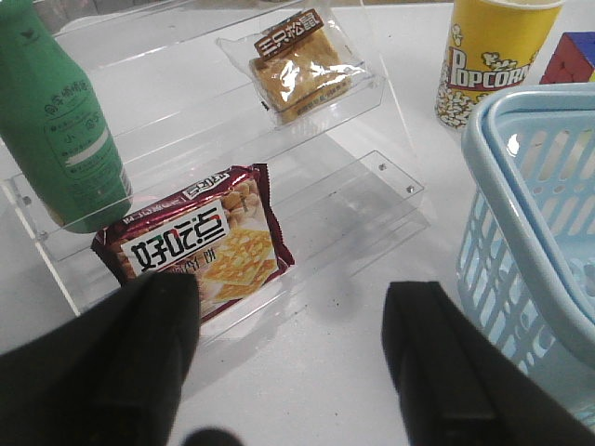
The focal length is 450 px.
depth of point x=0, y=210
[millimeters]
About 515 millimeters.
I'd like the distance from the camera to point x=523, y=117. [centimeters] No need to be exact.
About 35 centimeters.
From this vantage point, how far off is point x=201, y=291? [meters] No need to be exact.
About 0.38 meters.
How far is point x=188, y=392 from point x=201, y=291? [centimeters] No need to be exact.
About 9 centimeters.
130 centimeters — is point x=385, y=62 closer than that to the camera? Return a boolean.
True
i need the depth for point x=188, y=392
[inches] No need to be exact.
About 15 inches.
